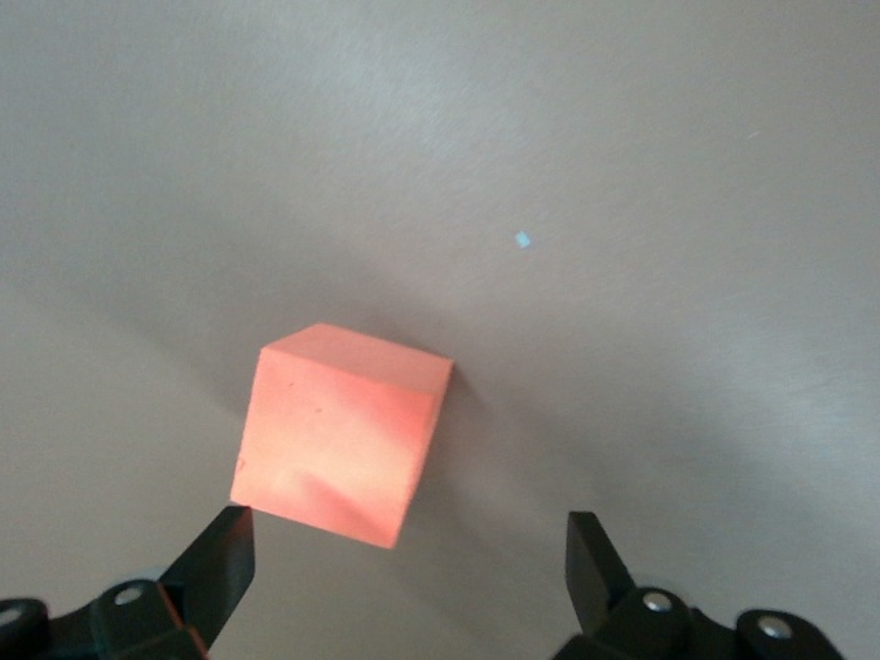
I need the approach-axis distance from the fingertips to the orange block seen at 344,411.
About 2.2 cm.
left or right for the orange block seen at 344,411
Left, I think.
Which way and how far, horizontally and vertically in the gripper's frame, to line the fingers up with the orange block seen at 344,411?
It's 2.4 cm to the left and 3.4 cm up in the gripper's frame.
